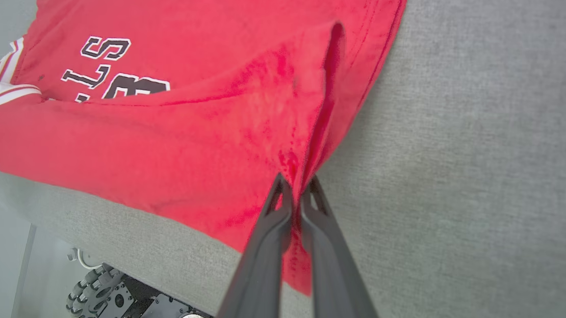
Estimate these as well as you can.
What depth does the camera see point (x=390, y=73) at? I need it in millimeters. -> 154 mm
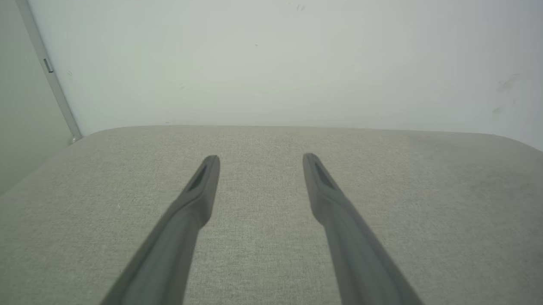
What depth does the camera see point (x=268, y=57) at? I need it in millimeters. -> 563 mm
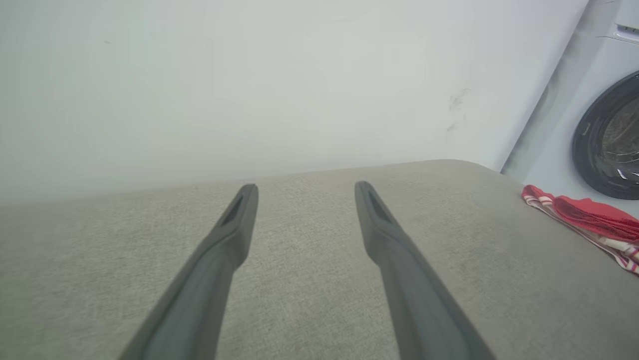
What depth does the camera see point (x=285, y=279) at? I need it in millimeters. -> 204 mm
